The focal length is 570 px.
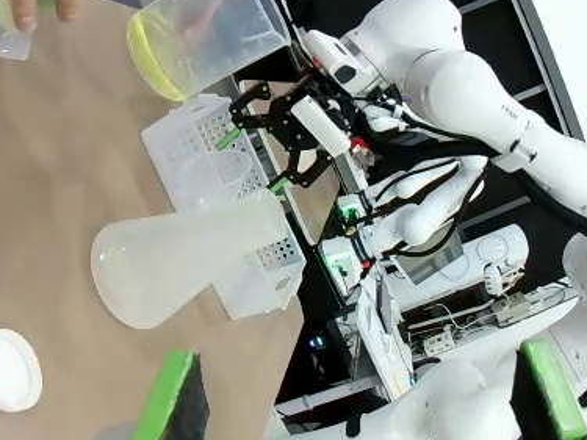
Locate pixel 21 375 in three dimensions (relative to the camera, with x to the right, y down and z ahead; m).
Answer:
(-0.181, 0.101, 0.336)

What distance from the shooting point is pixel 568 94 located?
3522mm

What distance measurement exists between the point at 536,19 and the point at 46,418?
12.768 ft

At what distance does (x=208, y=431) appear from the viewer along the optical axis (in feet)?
1.798

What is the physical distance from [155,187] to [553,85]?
367.4 centimetres

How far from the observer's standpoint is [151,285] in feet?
1.646

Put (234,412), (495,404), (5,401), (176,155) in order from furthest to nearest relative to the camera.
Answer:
(495,404)
(176,155)
(234,412)
(5,401)

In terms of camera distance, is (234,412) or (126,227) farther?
(234,412)

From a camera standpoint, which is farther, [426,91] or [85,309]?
[426,91]

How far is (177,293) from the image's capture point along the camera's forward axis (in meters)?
0.503

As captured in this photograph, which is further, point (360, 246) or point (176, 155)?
point (360, 246)

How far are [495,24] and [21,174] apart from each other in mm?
3866

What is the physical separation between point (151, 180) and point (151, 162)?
34mm

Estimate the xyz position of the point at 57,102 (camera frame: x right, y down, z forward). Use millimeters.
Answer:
(-235, -112, 518)

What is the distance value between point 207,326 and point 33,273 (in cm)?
28.1

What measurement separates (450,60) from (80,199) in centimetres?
43.9

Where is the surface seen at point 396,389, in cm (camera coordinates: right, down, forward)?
(37.8, 63.9, 204.5)

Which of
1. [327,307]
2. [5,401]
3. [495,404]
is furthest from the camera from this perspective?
[327,307]

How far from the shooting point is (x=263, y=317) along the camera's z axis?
837 millimetres

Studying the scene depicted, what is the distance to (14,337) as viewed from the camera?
34.3 cm

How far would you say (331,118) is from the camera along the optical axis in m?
0.616

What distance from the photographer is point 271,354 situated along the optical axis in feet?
2.639

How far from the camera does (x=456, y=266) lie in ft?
10.700
